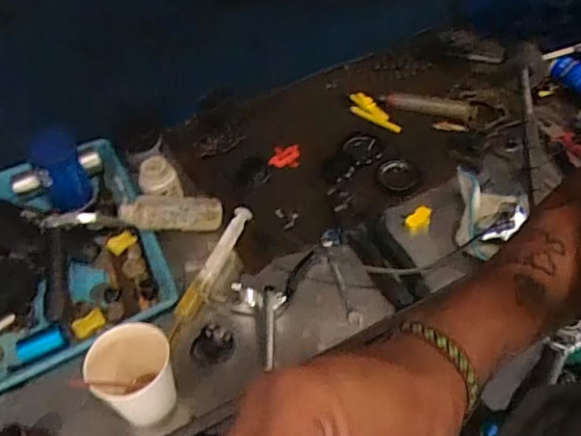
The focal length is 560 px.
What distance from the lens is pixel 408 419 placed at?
0.728 ft

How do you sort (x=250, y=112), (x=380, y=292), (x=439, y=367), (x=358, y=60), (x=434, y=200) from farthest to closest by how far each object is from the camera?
(x=358, y=60)
(x=250, y=112)
(x=434, y=200)
(x=380, y=292)
(x=439, y=367)

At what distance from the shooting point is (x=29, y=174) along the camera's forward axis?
689 mm

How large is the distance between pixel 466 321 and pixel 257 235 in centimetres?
43.0

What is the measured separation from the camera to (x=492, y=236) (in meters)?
0.61

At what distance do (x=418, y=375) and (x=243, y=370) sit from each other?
356 millimetres

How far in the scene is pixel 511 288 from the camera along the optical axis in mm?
292

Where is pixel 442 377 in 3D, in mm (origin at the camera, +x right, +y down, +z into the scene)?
(67, 70, 242)

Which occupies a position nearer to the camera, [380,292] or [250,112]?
[380,292]

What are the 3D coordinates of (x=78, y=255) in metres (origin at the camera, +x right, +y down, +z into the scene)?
(-0.239, 0.042, 0.638)

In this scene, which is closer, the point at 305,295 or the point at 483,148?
the point at 305,295

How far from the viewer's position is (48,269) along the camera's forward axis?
2.086 feet

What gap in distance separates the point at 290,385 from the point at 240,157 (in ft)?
1.83

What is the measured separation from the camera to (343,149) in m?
0.75

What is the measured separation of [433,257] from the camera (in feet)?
2.20

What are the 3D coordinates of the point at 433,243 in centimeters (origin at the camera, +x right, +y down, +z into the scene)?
(17.4, 3.1, 67.2)

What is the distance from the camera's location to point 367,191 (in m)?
0.70

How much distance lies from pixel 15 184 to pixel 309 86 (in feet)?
1.39

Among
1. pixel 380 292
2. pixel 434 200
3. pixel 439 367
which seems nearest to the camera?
pixel 439 367

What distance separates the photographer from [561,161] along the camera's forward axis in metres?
0.72

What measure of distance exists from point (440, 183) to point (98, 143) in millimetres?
450

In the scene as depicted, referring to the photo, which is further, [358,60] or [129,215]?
[358,60]

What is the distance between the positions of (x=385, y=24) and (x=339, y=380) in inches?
32.73
